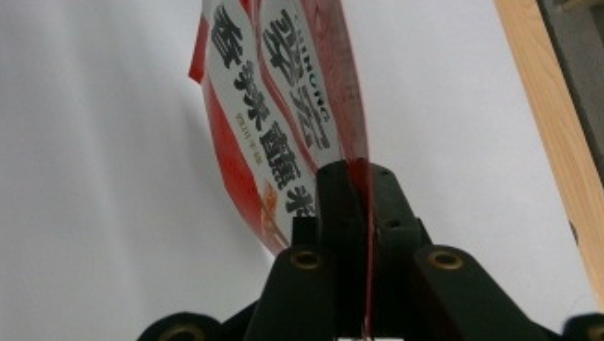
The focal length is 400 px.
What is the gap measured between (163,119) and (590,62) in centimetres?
149.8

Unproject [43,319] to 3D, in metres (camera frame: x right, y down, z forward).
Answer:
(-0.156, 0.090, 0.246)

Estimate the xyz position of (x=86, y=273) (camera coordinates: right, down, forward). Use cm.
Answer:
(-13.6, 6.5, 25.7)

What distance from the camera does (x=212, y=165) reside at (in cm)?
29.4

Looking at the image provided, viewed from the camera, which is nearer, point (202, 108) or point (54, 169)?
point (54, 169)

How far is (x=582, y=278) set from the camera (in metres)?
0.37

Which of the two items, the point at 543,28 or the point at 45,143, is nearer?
the point at 45,143

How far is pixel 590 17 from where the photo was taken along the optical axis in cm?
133.6

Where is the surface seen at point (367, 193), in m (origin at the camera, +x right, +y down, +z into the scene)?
(0.014, 0.005, 0.085)

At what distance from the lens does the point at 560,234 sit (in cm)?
37.5

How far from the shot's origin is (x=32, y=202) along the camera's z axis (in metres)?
0.26

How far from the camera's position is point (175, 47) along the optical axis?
302 millimetres

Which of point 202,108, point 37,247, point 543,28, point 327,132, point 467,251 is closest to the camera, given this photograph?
point 327,132

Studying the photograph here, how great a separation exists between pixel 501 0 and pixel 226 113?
1.253 ft

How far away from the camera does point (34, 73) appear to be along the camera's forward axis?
27.1 cm

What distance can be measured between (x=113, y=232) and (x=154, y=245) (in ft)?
0.09

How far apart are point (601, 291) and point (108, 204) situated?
46.8 cm

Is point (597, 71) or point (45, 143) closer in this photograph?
point (45, 143)

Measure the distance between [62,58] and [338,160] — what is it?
0.25 m

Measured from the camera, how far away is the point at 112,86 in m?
0.28

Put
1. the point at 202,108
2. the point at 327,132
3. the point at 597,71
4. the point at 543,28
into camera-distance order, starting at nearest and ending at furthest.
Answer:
the point at 327,132 → the point at 202,108 → the point at 543,28 → the point at 597,71

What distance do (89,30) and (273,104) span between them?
0.694 ft

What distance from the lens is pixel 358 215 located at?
0.08m
